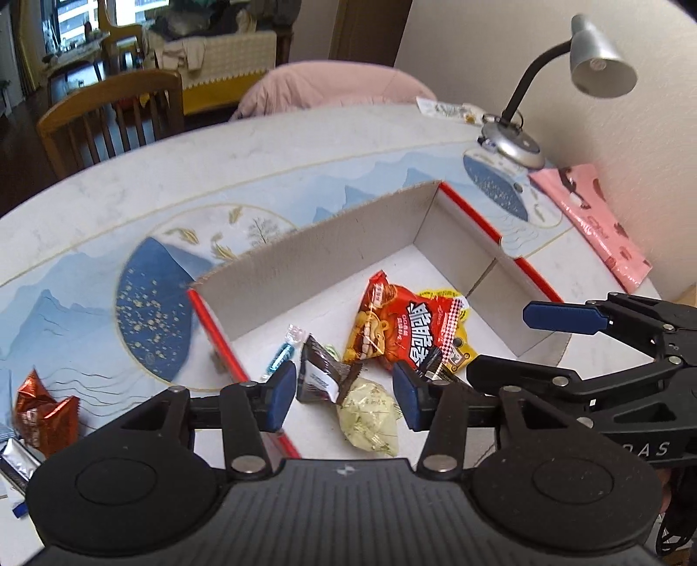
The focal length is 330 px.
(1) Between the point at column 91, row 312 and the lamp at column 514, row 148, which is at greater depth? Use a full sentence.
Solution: Given the point at column 91, row 312 and the lamp at column 514, row 148, the farther one from the lens is the lamp at column 514, row 148.
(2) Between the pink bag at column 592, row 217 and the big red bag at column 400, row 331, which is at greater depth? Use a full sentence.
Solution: Given the pink bag at column 592, row 217 and the big red bag at column 400, row 331, the farther one from the lens is the pink bag.
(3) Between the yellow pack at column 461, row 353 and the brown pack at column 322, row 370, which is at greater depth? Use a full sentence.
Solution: Given the yellow pack at column 461, row 353 and the brown pack at column 322, row 370, the farther one from the lens is the yellow pack.
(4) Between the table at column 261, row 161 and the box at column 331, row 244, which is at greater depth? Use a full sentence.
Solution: Given the table at column 261, row 161 and the box at column 331, row 244, the farther one from the lens is the table.
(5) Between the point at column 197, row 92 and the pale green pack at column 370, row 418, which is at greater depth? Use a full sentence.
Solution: Given the point at column 197, row 92 and the pale green pack at column 370, row 418, the farther one from the lens is the point at column 197, row 92.
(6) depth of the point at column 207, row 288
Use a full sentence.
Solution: The camera sees the point at column 207, row 288 at a depth of 225 millimeters.
